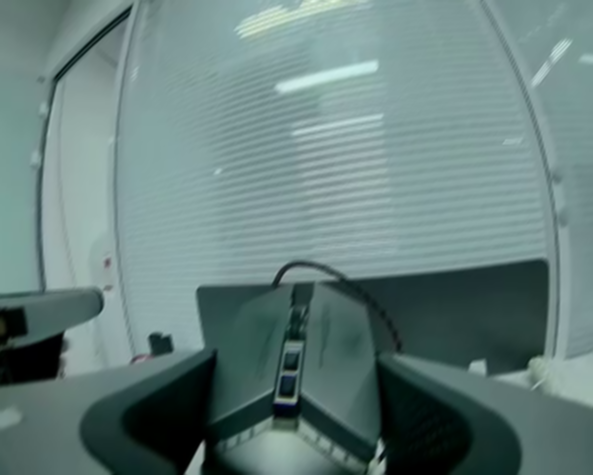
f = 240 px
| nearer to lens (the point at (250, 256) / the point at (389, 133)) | the point at (389, 133) |
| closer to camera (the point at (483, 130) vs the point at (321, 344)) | the point at (321, 344) |
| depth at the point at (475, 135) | 41.7 centimeters |
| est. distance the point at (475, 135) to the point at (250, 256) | 56.4 centimeters |
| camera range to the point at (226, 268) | 59.1 centimeters |
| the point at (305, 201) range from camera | 52.8 centimeters |
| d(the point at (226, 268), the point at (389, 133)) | 48.7 centimeters |
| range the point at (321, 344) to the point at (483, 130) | 55.7 centimeters |
